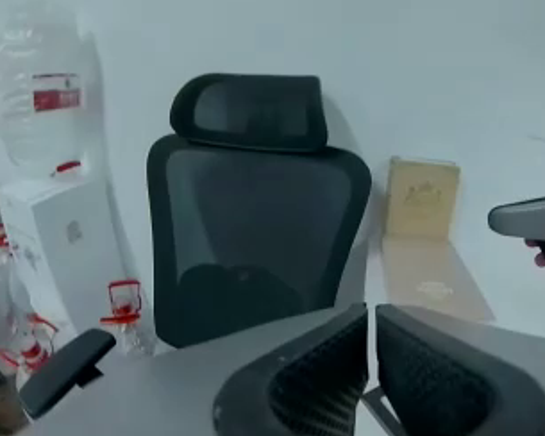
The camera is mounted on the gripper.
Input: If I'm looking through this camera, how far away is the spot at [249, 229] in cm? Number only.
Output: 63.3
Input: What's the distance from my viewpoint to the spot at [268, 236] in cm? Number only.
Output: 62.0
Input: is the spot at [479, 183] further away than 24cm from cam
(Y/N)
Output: Y.
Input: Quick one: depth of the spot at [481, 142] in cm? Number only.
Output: 47.9
